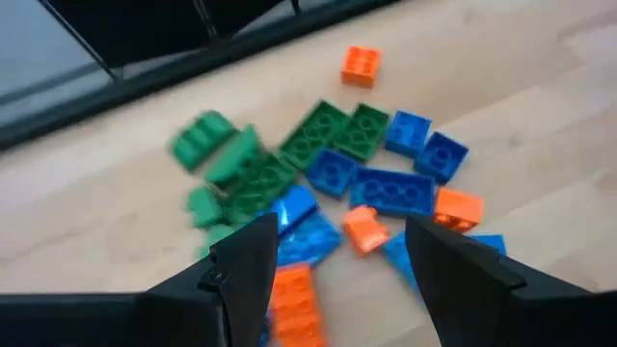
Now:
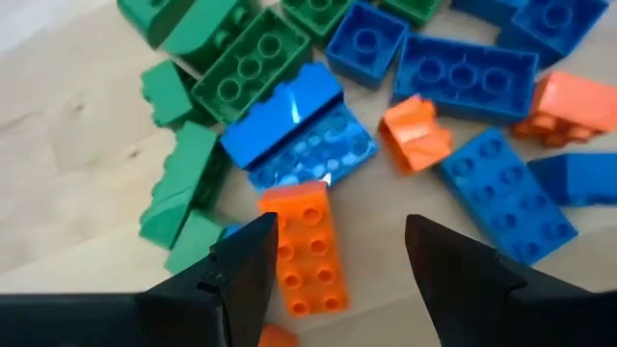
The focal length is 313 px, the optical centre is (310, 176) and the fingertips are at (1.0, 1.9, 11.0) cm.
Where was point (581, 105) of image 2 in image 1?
[461, 207]
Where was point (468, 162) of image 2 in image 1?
[400, 245]
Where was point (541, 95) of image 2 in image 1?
[436, 202]
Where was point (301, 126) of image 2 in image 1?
[291, 226]
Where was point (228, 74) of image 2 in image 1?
[242, 192]
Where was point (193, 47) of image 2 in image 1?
[220, 176]
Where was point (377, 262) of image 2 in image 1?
[346, 323]
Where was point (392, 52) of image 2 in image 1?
[348, 178]
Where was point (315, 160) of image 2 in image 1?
[301, 248]
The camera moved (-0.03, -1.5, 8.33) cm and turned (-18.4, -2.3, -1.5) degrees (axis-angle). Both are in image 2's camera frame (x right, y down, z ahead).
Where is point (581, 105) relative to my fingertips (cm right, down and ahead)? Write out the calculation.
In image 1: (461, 207)
Lens distortion: small
With the camera's turn undone = (461, 207) rotated by (18.4, 2.3, 1.5) degrees = (480, 109)
Parallax in x = 480 - 581 = -101 px
Pixels from centre = 480 - 310 = 170 px
Depth = (focal length * move right - pixels from centre * move ahead) / parallax = (313 * (-0.03) - 170 * 8.33) / (-101) = (-9.39 - 1416.1) / (-101) = -1425.49 / (-101) = 14.1 cm
Right of the camera ≈ 12.4 cm
Down from the camera ≈ -3.3 cm
From the fingertips = (right, down, depth) - fingertips = (12.4, -3.3, 14.1) - (1.0, 1.9, 11.0) = (11.4, -5.2, 3.1) cm
Between the fingers? no
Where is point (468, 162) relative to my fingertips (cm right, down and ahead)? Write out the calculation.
In image 1: (400, 245)
Lens distortion: small
With the camera's turn undone = (400, 245) rotated by (18.4, 2.3, 1.5) degrees = (411, 146)
Parallax in x = 411 - 468 = -57 px
Pixels from centre = 411 - 310 = 101 px
Depth = (focal length * move right - pixels from centre * move ahead) / parallax = (313 * (-0.03) - 101 * 8.33) / (-57) = (-9.39 - 841.33) / (-57) = -850.72 / (-57) = 14.9 cm
Right of the camera = (x - centre x) * depth / focal length = (468 - 310) * 14.9 / 313 = 7.5 cm
Down from the camera = (y - centre y) * depth / focal length = (162 - 176) * 14.9 / 313 = -0.7 cm
From the fingertips = (right, down, depth) - fingertips = (7.5, -0.7, 14.9) - (1.0, 1.9, 11.0) = (6.5, -2.6, 3.9) cm
Between the fingers? no
